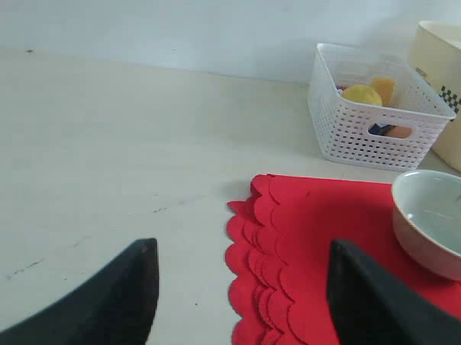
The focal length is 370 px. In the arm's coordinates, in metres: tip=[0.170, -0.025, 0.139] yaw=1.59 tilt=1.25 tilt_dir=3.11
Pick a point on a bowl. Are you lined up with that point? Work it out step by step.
Bowl: at (440, 209)
Spot straight below the gripper: below the image
Offset right in the image ≈ 0.234 m
Offset up in the image ≈ 0.209 m
Image right, in the arm's axes = (cos(yaw), sin(yaw)) = (cos(1.59), sin(1.59)) = (-0.019, 1.000)
Image up, in the arm's axes = (-sin(yaw), cos(yaw)) = (-1.000, -0.019)
Move = offset right × image right + offset up × image up = 0.234 × (-0.019, 1.000) + 0.209 × (-1.000, -0.019) = (-0.213, 0.230) m
Goal = tip + move = (0.170, -0.025) + (-0.213, 0.230) = (-0.043, 0.205) m
Distance to move = √((-0.213)² + 0.230²) = 0.313 m
Lined up (within 0.02 m)? 0.313 ≥ 0.02, so no
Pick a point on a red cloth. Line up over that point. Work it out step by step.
Red cloth: at (282, 230)
Spot straight below the gripper: below the image
Offset right in the image ≈ 0.065 m
Offset up in the image ≈ 0.172 m
Image right, in the arm's axes = (cos(yaw), sin(yaw)) = (cos(1.59), sin(1.59)) = (-0.019, 1.000)
Image up, in the arm's axes = (-sin(yaw), cos(yaw)) = (-1.000, -0.019)
Move = offset right × image right + offset up × image up = 0.065 × (-0.019, 1.000) + 0.172 × (-1.000, -0.019) = (-0.173, 0.062) m
Goal = tip + move = (0.170, -0.025) + (-0.173, 0.062) = (-0.003, 0.037) m
Distance to move = √((-0.173)² + 0.062²) = 0.184 m
Lined up before moving (within 0.02 m)? 0.184 ≥ 0.02, so no
